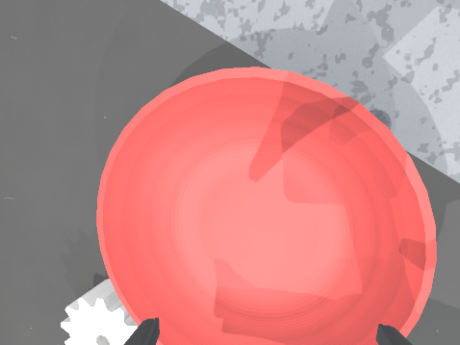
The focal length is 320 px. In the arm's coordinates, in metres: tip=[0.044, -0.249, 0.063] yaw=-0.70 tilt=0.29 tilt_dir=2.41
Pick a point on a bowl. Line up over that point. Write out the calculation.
Bowl: at (266, 229)
Where the gripper would land: (293, 254)
Offset right in the image ≈ -0.013 m
Offset up in the image ≈ 0.009 m
Image right, in the arm's axes = (cos(yaw), sin(yaw)) = (cos(-0.70), sin(-0.70)) = (0.765, -0.644)
Image up, in the arm's axes = (-sin(yaw), cos(yaw)) = (0.644, 0.765)
Move = offset right × image right + offset up × image up = -0.013 × (0.765, -0.644) + 0.009 × (0.644, 0.765) = (-0.004, 0.015) m
Goal = tip + move = (0.044, -0.249) + (-0.004, 0.015) = (0.040, -0.234) m
Distance to move = √((-0.004)² + 0.015²) = 0.016 m
Lined up already (within 0.02 m)? 0.016 < 0.02, so yes
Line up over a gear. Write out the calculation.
Gear: at (97, 324)
Where the gripper would land: (293, 254)
Offset right in the image ≈ -0.095 m
Offset up in the image ≈ -0.047 m
Image right, in the arm's axes = (cos(yaw), sin(yaw)) = (cos(-0.70), sin(-0.70)) = (0.765, -0.644)
Image up, in the arm's axes = (-sin(yaw), cos(yaw)) = (0.644, 0.765)
Move = offset right × image right + offset up × image up = -0.095 × (0.765, -0.644) + (-0.047) × (0.644, 0.765) = (-0.103, 0.025) m
Goal = tip + move = (0.044, -0.249) + (-0.103, 0.025) = (-0.059, -0.224) m
Distance to move = √((-0.103)² + 0.025²) = 0.106 m
Lined up already (within 0.02 m)? 0.106 ≥ 0.02, so no
